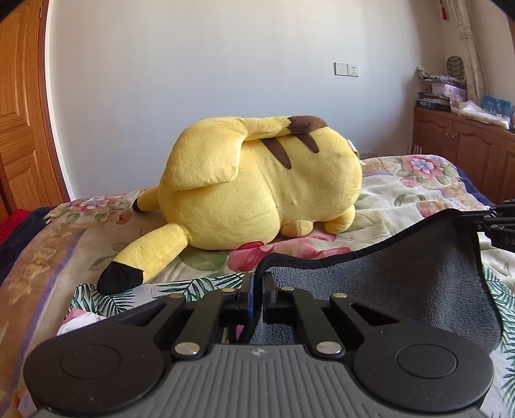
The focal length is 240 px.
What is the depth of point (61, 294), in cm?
28.5
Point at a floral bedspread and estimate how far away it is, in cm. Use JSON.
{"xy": [402, 193], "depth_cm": 56.8}
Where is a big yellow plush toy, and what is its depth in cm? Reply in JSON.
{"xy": [257, 190], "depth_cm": 38.3}
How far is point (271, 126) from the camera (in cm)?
38.2
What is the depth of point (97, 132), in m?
1.145
